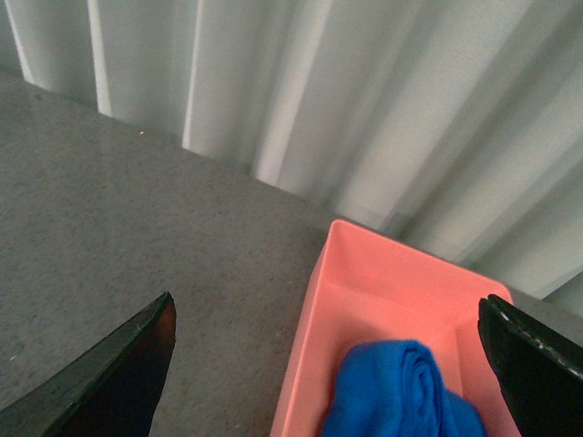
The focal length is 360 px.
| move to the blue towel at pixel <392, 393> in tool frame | right 83 millimeters / down 228 millimeters / forward 130 millimeters |
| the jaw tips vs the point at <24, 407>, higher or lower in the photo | higher |
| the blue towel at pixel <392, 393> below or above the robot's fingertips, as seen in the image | below |
